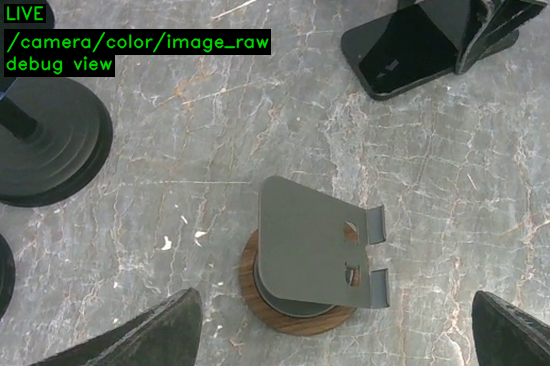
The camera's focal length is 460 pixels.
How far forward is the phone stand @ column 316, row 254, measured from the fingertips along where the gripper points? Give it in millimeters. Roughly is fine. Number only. 85
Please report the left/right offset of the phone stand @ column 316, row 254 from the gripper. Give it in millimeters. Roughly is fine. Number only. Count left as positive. 14
